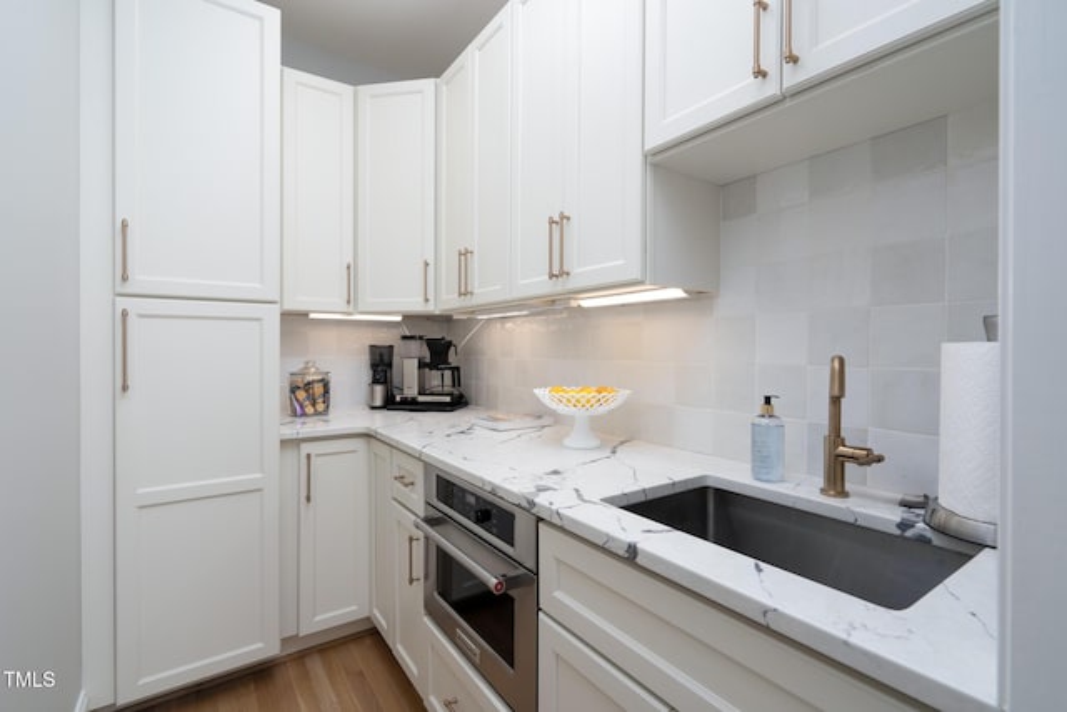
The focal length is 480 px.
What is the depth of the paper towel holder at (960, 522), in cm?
79.2
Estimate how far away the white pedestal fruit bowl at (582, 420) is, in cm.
149.5
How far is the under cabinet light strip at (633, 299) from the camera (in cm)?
153.4
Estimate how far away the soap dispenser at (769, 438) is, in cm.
113.3
